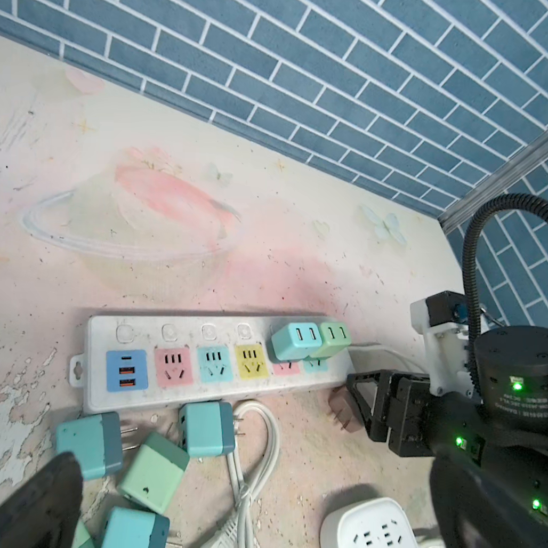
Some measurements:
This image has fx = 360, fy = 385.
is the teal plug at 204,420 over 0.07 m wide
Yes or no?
No.
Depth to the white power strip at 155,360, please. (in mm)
Approx. 334 mm.
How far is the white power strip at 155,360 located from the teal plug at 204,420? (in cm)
Approx. 6.9 cm.
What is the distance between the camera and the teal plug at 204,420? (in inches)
Approx. 13.0 in.
